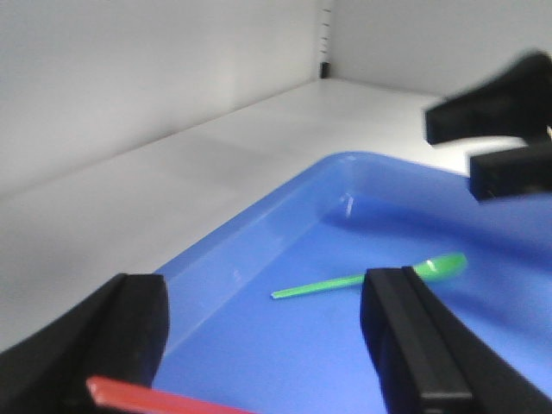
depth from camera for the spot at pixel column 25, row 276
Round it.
roughly 0.26 m
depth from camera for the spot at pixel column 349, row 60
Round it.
roughly 0.64 m
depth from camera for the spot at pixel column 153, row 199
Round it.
roughly 0.34 m
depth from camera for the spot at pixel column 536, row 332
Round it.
roughly 0.22 m
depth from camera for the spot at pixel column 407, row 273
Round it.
roughly 0.11 m
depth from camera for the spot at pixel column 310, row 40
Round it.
roughly 0.62 m
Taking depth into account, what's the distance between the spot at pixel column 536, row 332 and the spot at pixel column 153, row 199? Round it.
roughly 0.27 m
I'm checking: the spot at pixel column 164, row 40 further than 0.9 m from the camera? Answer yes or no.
no
